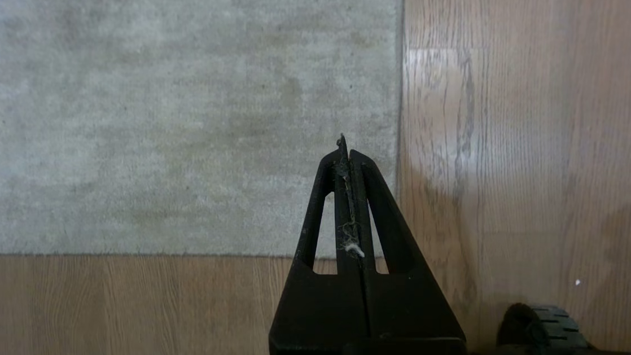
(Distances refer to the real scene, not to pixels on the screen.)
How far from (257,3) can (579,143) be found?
562 mm

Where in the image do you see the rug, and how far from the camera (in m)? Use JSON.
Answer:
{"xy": [179, 114], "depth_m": 0.583}

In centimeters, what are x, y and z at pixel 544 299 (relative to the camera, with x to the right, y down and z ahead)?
(38.1, 20.4, 59.9)

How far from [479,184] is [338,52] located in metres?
0.311

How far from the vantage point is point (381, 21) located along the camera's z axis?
0.569 meters

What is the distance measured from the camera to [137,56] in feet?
1.903

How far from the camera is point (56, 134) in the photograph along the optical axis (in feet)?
1.950

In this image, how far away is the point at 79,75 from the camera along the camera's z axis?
0.583 meters

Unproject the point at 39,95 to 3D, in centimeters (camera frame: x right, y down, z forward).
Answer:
(-44.9, -13.3, 58.7)

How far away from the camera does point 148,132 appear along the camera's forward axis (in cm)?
58.7

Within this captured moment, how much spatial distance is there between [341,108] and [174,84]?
0.269 meters

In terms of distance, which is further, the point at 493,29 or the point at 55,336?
the point at 55,336

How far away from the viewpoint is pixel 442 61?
0.580 meters

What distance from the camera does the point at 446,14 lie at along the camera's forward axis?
576 millimetres

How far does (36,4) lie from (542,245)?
904mm

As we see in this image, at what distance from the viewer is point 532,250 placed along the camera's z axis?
595 millimetres
